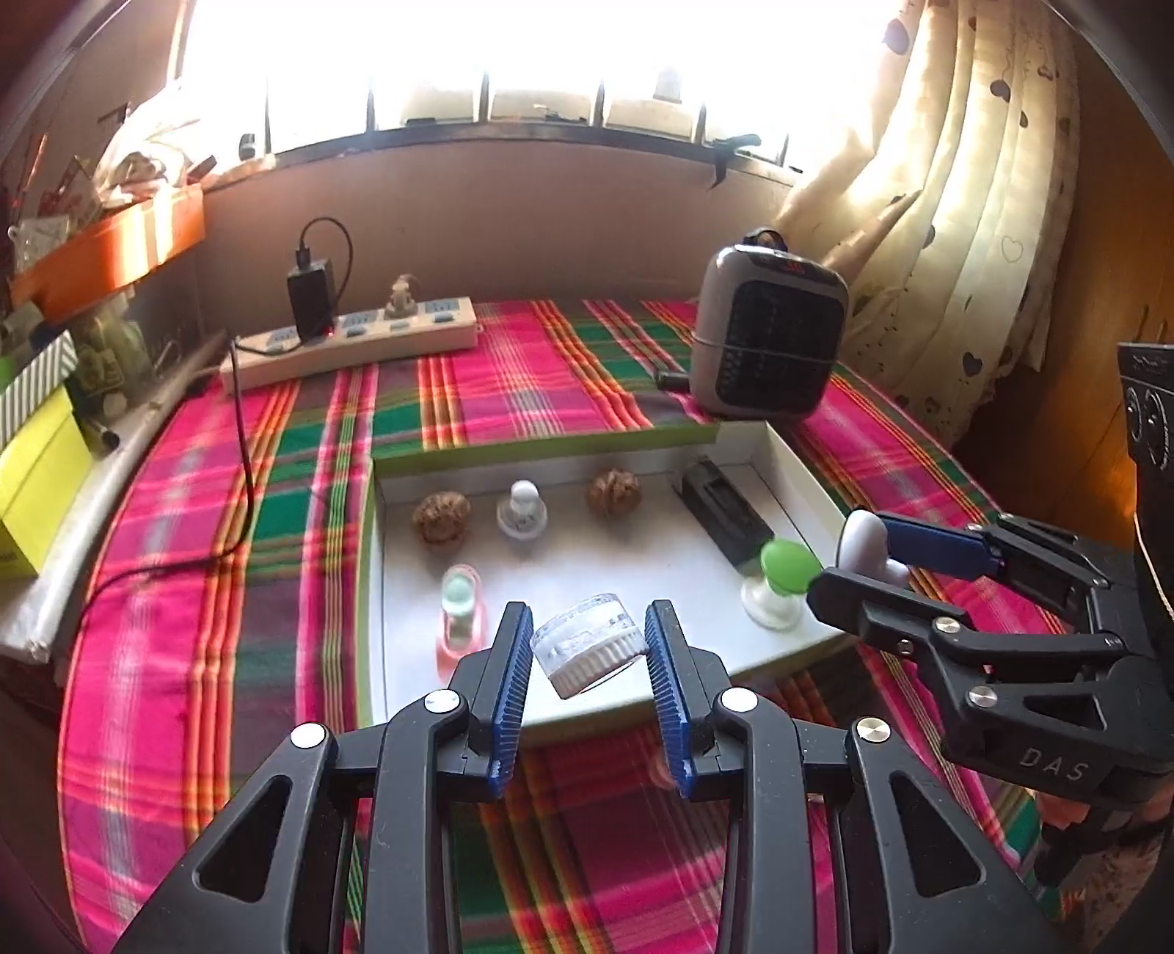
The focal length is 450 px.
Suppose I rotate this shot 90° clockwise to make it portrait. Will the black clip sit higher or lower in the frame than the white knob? lower
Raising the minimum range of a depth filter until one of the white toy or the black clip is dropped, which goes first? the white toy
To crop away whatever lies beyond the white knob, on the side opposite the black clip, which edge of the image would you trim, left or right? left
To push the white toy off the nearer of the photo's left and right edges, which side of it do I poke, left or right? left
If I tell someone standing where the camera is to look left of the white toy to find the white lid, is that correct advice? yes
